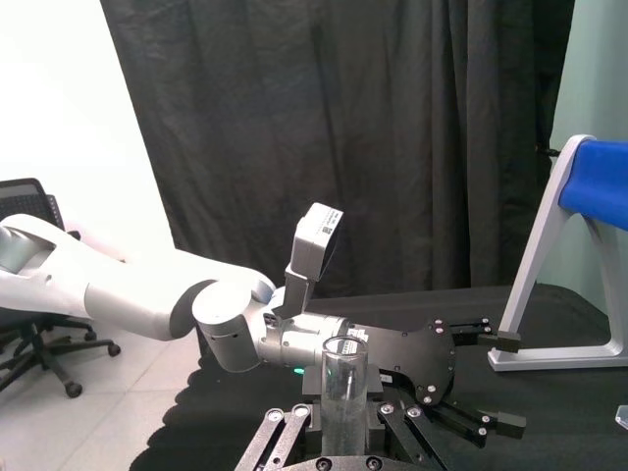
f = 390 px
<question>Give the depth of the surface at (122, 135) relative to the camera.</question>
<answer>77.7 in</answer>
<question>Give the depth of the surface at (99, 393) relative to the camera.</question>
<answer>68.8 in</answer>
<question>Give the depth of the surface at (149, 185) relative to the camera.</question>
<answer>79.8 in</answer>
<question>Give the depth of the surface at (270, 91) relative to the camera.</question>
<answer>45.7 in</answer>
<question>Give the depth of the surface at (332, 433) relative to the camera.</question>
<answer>5.6 in</answer>
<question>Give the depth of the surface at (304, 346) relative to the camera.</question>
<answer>13.6 in</answer>
